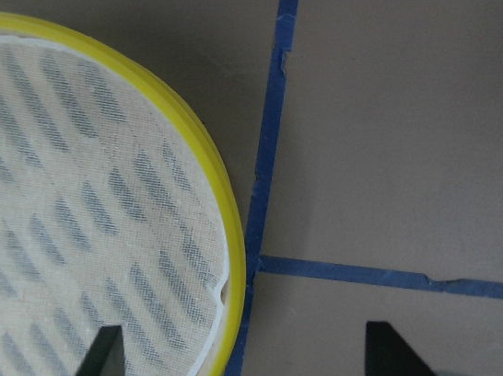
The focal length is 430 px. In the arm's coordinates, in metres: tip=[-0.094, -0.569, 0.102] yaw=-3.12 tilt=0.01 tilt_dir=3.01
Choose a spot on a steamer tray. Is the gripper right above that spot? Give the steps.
Steamer tray: at (191, 136)
Spot straight below the gripper: (233, 289)
Gap right in the picture ≈ -0.017 m
Gap up in the picture ≈ 0.074 m
Picture right, in the arm's axes = (cos(yaw), sin(yaw)) = (cos(-3.12), sin(-3.12)) = (-1.000, -0.022)
Picture up, in the arm's axes = (-sin(yaw), cos(yaw)) = (0.022, -1.000)
Move = gap right × picture right + gap up × picture up = -0.017 × (-1.000, -0.022) + 0.074 × (0.022, -1.000) = (0.019, -0.074) m
New position = tip + move = (-0.094, -0.569) + (0.019, -0.074) = (-0.075, -0.643) m
Distance to move = √(0.019² + (-0.074)²) = 0.076 m
Lined up (within 0.02 m)? 0.076 ≥ 0.02, so no
